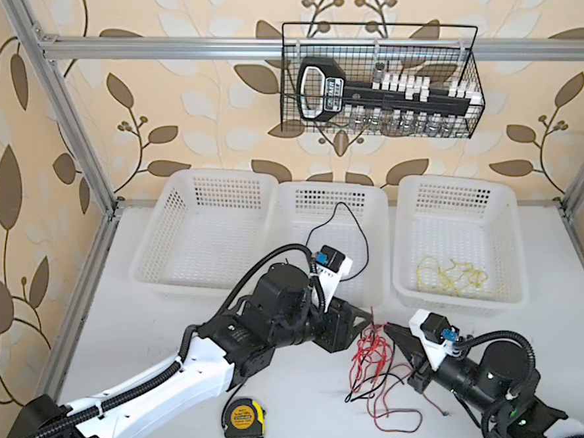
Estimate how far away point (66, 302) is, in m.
1.092
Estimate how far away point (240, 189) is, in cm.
116.2
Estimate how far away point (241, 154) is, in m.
1.151
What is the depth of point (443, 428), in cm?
86.8
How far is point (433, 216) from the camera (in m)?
1.175
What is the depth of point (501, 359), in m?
0.621
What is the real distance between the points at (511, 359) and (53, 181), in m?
0.953
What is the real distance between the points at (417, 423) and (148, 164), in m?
0.839
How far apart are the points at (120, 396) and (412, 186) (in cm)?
84.3
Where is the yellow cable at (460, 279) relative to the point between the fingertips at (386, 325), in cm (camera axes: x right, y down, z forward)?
20.8, -5.9, 28.6
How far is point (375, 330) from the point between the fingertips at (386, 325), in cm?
1.8
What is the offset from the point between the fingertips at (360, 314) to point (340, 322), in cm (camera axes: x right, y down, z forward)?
-3.9, -0.1, -10.4
